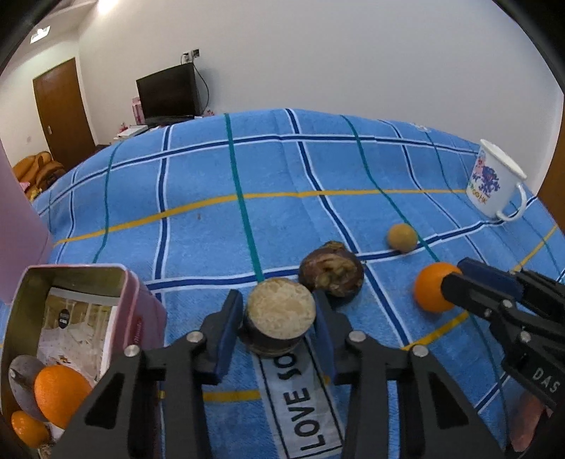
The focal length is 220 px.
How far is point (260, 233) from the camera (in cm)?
17.5
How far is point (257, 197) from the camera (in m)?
0.20
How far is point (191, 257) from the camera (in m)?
0.16
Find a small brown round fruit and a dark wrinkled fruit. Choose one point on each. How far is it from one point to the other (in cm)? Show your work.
Small brown round fruit: at (402, 237), depth ~ 15.9 cm
Dark wrinkled fruit: at (332, 274), depth ~ 12.6 cm
Gap in the image plane ~ 7.5 cm
Depth gap = 15.9 - 12.6 = 3.3 cm
Straight-line distance = sqrt(gap in the image plane**2 + depth gap**2) = sqrt(7.5**2 + 3.3**2) = 8.2 cm
